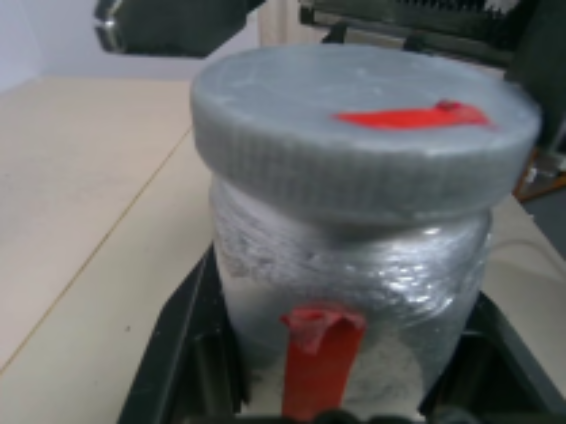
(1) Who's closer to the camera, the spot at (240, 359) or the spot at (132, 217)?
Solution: the spot at (240, 359)
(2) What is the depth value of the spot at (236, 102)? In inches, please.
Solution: ~2.3 inches
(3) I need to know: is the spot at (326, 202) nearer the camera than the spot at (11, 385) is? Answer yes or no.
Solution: yes
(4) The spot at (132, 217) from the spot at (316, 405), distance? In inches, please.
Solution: ~11.8 inches
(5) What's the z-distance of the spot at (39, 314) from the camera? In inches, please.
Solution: ~9.3 inches
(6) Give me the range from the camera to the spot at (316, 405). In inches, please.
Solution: ~2.4 inches
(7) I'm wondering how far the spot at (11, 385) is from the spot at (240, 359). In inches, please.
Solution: ~8.4 inches
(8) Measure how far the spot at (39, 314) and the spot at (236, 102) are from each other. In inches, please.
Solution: ~10.1 inches
